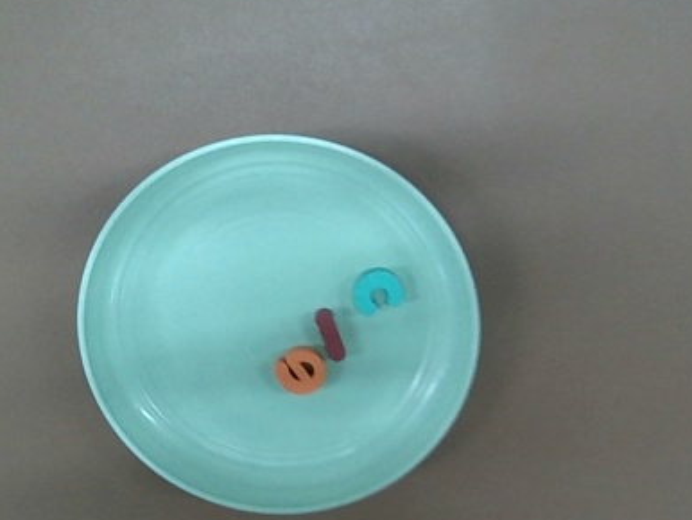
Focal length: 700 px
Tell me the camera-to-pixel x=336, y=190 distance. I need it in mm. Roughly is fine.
about 340 mm

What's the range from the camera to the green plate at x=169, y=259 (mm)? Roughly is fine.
about 345 mm

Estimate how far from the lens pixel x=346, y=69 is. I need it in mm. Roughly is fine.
about 334 mm

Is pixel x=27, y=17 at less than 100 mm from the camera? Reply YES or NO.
NO

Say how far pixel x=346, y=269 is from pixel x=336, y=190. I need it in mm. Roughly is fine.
about 40 mm

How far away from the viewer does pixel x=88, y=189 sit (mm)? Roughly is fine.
about 342 mm

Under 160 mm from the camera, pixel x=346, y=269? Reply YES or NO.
NO

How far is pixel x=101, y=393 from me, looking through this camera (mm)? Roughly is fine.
about 338 mm

